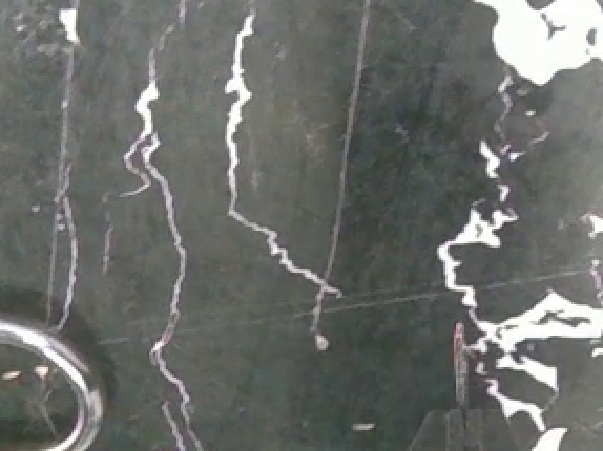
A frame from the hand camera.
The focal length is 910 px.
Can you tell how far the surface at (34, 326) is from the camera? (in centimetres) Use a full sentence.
The surface at (34, 326) sits 15 centimetres from the camera.
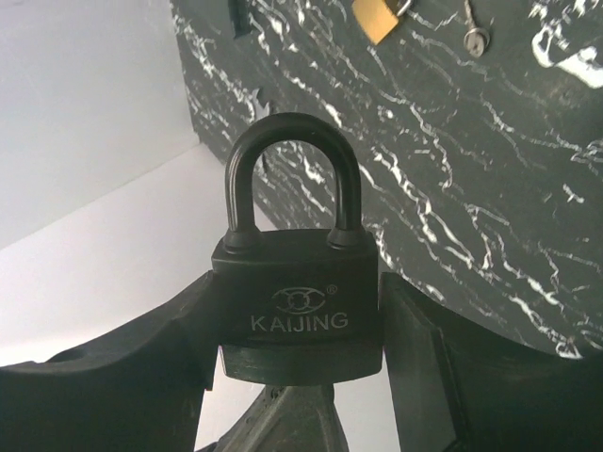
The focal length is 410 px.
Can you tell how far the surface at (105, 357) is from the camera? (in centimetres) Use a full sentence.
The surface at (105, 357) sits 7 centimetres from the camera.
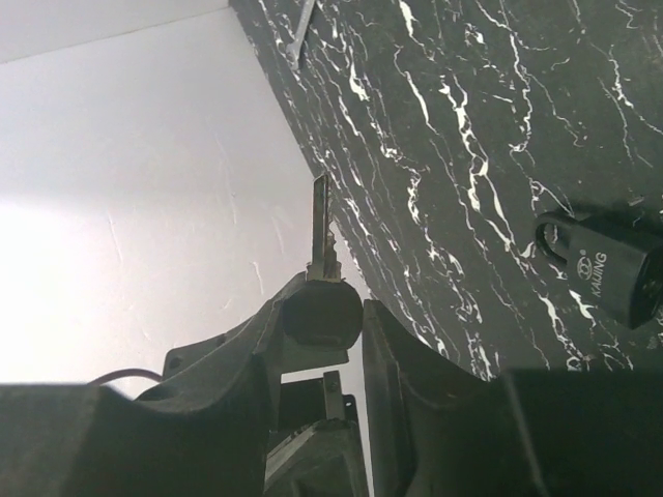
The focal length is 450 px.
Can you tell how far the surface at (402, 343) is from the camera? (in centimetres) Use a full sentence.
The surface at (402, 343) sits 10 centimetres from the camera.
